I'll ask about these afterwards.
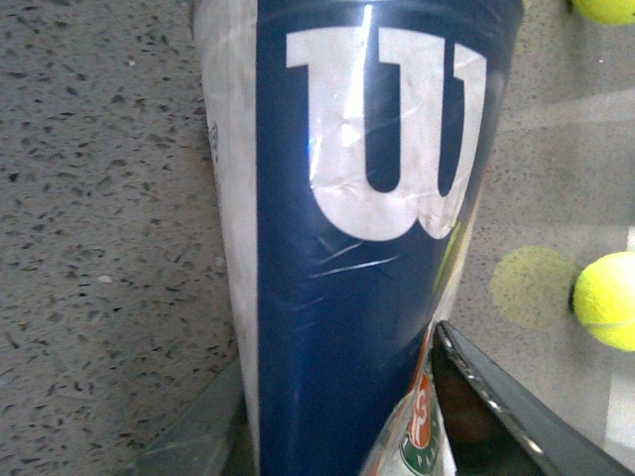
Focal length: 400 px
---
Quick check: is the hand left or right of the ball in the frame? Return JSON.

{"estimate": "left"}

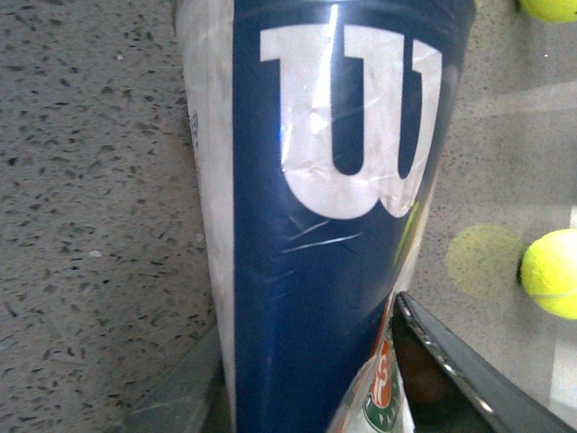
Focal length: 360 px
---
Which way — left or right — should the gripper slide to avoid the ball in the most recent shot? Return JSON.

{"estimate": "left"}

